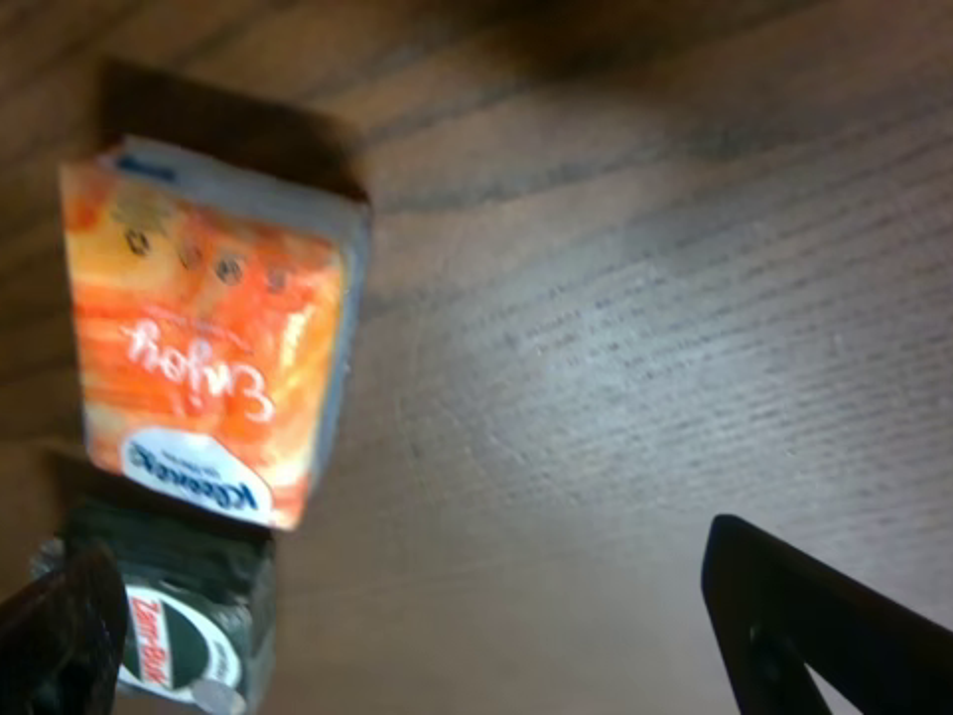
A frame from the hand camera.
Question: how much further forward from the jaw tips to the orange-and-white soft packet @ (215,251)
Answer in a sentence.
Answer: The gripper's remaining advance to be level with the orange-and-white soft packet is 3.7 centimetres.

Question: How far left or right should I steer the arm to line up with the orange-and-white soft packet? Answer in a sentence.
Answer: Measured sideways from the fingers, the position of the orange-and-white soft packet is 3.2 centimetres left.

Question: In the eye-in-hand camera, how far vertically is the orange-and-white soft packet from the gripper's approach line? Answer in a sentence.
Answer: In tool coordinates, the vertical delta from the gripper's pointing axis to the orange-and-white soft packet is 4.1 centimetres up.

